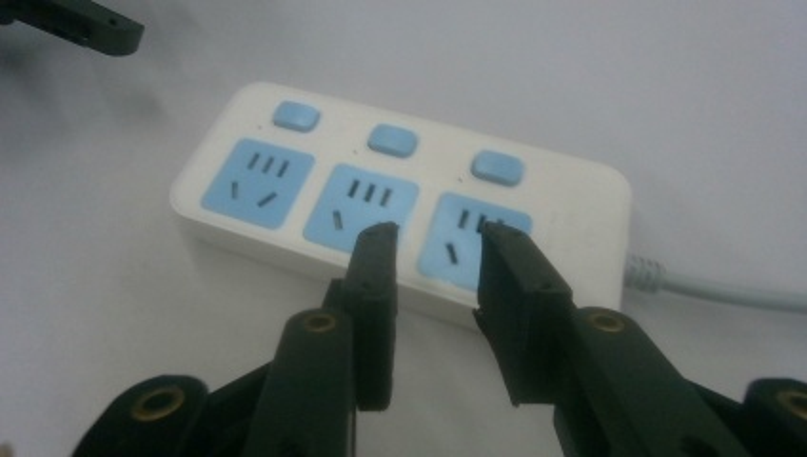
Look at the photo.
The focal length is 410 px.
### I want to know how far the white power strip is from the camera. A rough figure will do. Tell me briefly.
Around 0.16 meters.

